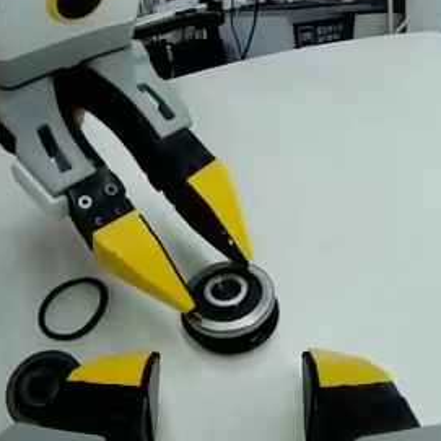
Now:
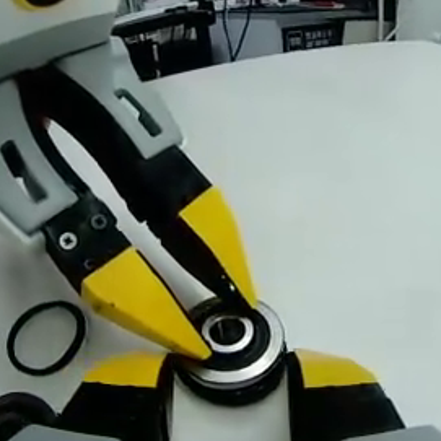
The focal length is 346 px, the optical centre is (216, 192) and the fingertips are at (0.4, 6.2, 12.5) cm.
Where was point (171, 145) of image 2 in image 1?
[183, 127]
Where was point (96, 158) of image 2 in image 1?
[121, 138]
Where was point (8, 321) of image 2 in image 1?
[39, 296]
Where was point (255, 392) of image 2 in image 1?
[249, 341]
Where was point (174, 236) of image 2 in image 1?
[184, 200]
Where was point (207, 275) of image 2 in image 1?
[210, 232]
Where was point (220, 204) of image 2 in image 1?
[222, 174]
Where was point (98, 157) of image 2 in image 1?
[122, 136]
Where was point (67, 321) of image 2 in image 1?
[92, 293]
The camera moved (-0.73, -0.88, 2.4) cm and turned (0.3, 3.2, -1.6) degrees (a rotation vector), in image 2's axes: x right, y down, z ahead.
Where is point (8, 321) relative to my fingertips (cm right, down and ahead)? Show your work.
Match in image 1: (39, 296)
Lens distortion: too large to triangulate
Depth by eye: about 15.2 cm
Right of the camera: about -11.2 cm
Down from the camera: about 6.9 cm
From the fingertips = (right, down, depth) - fingertips = (-11.2, 6.9, 15.2) - (0.4, 6.2, 12.5) = (-11.6, 0.7, 2.7) cm
Is that point where the fingertips would close? no
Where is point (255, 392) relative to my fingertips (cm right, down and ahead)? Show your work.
Match in image 1: (249, 341)
Lens distortion: too large to triangulate
Depth by eye: about 11.0 cm
Right of the camera: about 1.4 cm
Down from the camera: about 7.2 cm
From the fingertips = (right, down, depth) - fingertips = (1.4, 7.2, 11.0) - (0.4, 6.2, 12.5) = (1.0, 1.0, -1.5) cm
Is that point where the fingertips would close? maybe
